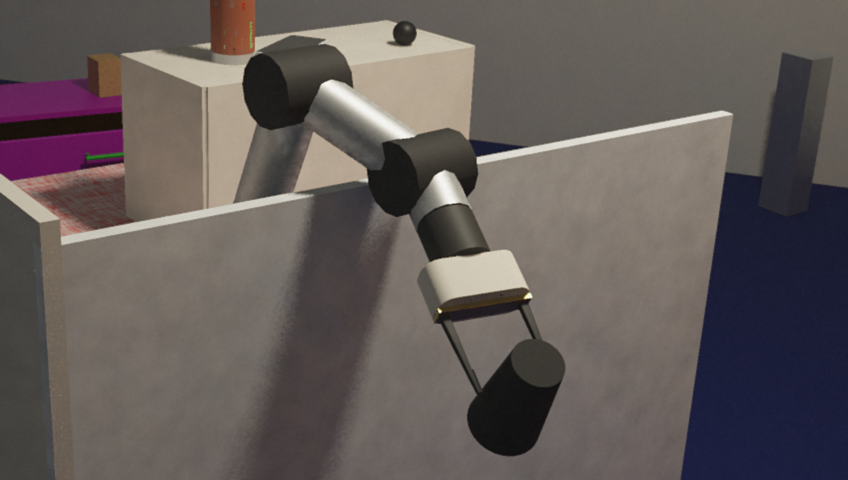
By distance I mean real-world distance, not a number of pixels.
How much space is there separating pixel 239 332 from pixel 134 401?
0.134 meters

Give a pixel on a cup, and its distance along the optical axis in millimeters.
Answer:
(517, 399), 1196 millimeters

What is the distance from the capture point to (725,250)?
13.551 ft

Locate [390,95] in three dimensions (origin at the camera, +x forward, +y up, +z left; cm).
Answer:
(200.9, 22.8, 5.3)

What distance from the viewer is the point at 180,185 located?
6.142 feet

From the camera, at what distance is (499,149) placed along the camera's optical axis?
504.1 centimetres

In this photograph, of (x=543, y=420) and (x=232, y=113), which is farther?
(x=232, y=113)

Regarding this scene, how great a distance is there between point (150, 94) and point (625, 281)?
0.746 m

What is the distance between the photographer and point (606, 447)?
1857 mm

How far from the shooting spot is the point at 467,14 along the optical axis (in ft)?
16.332

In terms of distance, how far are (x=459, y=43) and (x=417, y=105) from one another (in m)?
0.143

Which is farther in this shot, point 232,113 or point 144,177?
point 144,177

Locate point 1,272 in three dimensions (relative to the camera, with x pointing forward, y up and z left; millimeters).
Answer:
(1306, -33, 434)

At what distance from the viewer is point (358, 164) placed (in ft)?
6.590

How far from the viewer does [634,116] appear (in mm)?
4940

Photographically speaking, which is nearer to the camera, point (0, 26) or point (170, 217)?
point (170, 217)

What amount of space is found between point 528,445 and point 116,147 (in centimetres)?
202.4

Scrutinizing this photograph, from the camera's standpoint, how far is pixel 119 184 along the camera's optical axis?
2.158m
